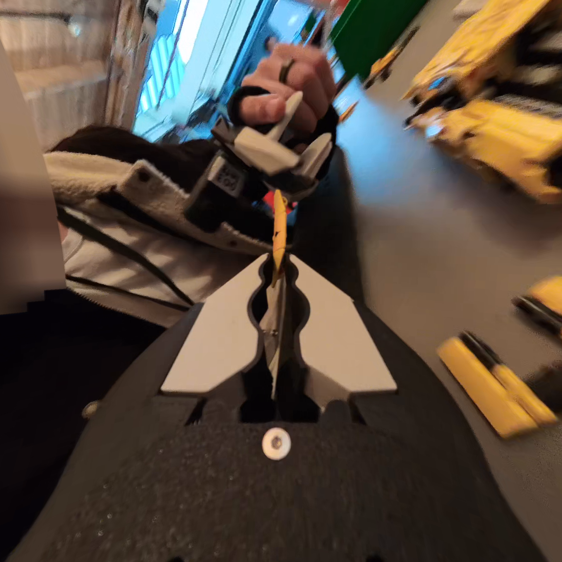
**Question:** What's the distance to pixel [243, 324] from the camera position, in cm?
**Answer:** roughly 8.5 centimeters

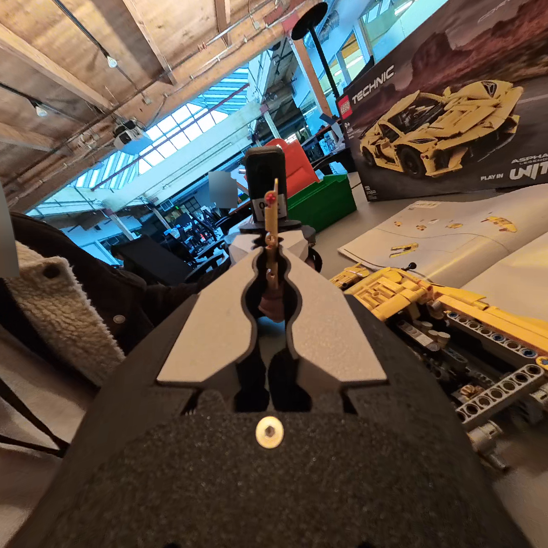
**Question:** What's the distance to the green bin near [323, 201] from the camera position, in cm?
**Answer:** roughly 62.1 centimeters

